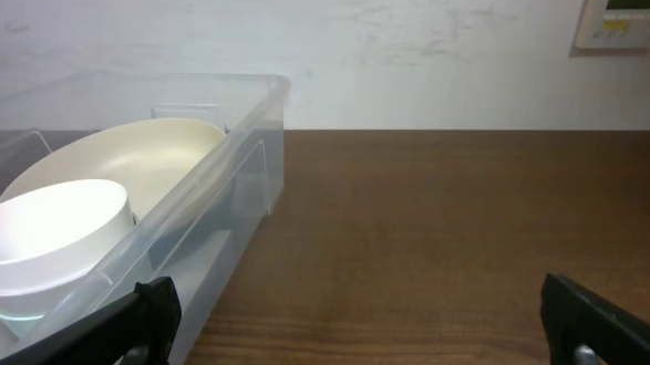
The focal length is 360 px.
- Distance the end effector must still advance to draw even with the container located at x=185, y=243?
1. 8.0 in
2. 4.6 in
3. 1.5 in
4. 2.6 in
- 2.
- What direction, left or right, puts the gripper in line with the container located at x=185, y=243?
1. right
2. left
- 2.
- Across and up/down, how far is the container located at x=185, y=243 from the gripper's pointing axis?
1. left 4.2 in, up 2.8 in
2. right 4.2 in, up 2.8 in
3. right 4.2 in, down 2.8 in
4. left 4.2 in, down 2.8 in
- 4.
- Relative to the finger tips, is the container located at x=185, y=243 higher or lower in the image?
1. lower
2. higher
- 2.
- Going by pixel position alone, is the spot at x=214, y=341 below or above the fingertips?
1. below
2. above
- 1.
